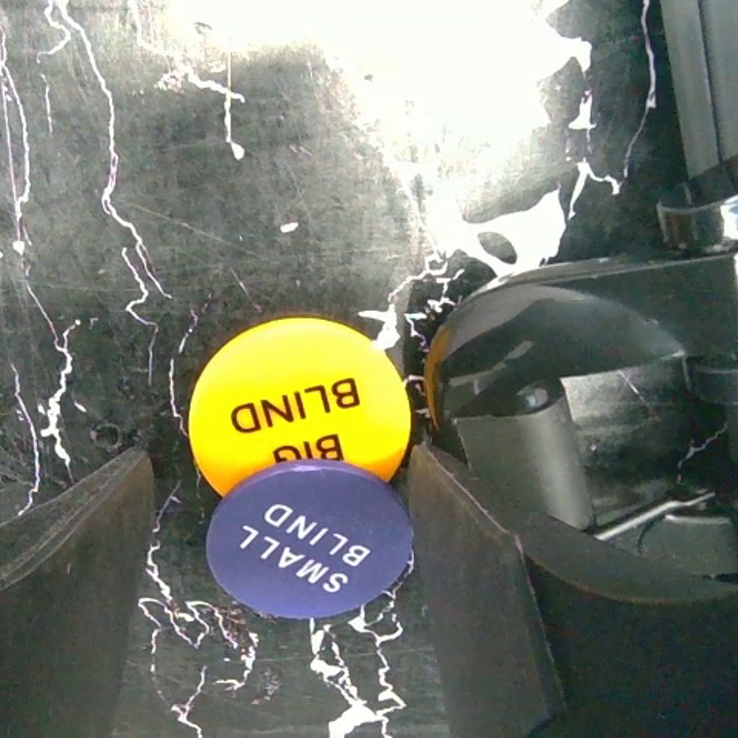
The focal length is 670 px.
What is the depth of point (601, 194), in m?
0.134
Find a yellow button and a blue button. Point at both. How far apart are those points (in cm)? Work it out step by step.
Yellow button: pixel (302, 398), depth ≈ 14.4 cm
Blue button: pixel (311, 526), depth ≈ 15.1 cm
Gap in the image plane ≈ 2.9 cm
Depth gap = 15.1 − 14.4 = 0.7 cm
Distance = √(gap in the image plane² + depth gap²) = √(2.9² + 0.7²) = 3.0 cm
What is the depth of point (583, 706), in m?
0.063
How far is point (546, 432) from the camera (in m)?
0.127
